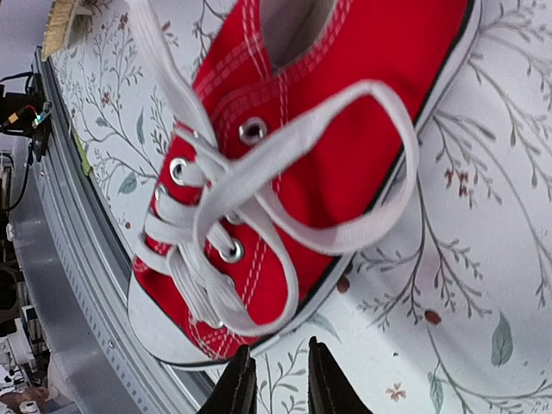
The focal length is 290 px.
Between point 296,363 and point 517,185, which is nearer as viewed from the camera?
point 517,185

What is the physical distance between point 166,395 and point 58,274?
0.260 meters

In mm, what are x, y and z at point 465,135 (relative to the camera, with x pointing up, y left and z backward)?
(26, -72, -95)

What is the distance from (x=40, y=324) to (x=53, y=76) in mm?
564

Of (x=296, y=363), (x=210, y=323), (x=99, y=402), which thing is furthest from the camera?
(x=99, y=402)

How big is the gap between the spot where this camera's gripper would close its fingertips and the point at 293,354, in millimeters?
56

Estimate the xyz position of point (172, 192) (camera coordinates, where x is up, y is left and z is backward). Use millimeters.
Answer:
(4, 37, -101)

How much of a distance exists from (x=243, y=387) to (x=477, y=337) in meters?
0.097

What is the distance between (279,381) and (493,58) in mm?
192

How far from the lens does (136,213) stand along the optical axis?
20.5 cm

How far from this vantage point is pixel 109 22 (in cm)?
22.7

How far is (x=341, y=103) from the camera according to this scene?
77mm

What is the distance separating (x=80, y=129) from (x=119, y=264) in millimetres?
152

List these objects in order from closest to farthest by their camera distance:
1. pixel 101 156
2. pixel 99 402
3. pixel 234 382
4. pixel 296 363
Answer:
1. pixel 234 382
2. pixel 296 363
3. pixel 101 156
4. pixel 99 402

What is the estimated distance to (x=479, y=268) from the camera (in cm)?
9.5

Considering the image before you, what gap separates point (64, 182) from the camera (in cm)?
29.6

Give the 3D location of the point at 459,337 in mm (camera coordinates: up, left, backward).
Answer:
(-56, -77, -99)

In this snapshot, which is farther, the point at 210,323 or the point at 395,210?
the point at 210,323

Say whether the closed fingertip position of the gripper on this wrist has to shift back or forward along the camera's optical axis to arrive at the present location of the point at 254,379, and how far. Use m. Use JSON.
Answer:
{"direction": "back", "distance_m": 0.021}

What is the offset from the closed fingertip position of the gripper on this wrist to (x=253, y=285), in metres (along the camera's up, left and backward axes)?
(0.021, 0.011, -0.019)

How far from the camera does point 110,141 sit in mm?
222

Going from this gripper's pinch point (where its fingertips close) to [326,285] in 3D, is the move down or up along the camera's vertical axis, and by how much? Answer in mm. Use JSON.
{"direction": "up", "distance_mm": 22}

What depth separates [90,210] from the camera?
263 millimetres

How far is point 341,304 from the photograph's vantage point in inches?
4.99

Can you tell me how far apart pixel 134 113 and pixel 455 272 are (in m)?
0.227

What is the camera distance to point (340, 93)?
0.077 meters
